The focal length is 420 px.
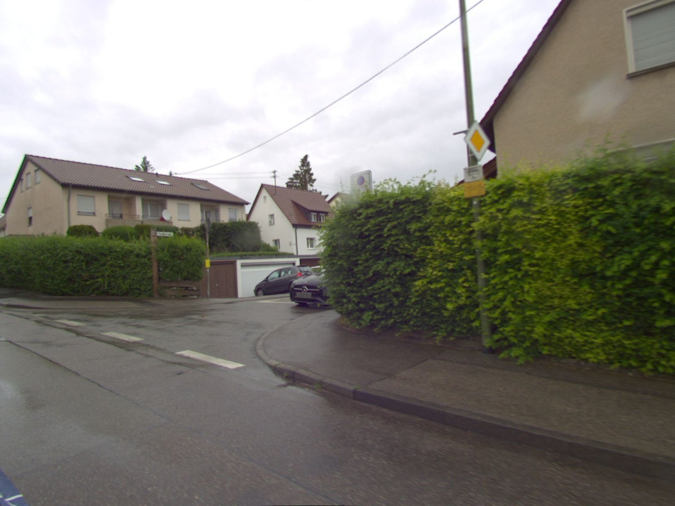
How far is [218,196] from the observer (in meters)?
38.6

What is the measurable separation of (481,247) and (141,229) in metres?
23.6

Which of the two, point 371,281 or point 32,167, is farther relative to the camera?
point 32,167

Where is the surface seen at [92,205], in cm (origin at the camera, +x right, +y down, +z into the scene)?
(-1672, -311, 2781)

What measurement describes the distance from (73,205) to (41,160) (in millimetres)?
7094

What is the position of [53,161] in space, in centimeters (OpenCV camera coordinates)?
(-1869, -584, 2665)

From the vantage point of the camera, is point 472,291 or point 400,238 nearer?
point 472,291

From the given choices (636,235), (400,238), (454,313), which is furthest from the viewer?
(400,238)

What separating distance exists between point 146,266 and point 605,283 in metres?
15.1

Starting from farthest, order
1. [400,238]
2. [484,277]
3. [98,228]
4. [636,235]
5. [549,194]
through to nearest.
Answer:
[98,228]
[400,238]
[484,277]
[549,194]
[636,235]

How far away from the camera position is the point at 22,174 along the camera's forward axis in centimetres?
3058

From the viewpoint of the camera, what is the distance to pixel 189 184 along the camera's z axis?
132ft

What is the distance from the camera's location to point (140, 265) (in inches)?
618

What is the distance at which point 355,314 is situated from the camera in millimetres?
7564

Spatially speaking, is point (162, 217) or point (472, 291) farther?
point (162, 217)

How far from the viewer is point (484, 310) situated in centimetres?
586

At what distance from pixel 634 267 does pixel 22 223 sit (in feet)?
125

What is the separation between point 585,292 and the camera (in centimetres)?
507

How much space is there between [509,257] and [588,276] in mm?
887

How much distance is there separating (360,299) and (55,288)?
13824 mm

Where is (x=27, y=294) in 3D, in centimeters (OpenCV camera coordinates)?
(-1360, 178, 1772)

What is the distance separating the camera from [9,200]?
3229 cm

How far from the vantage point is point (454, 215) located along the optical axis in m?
6.20
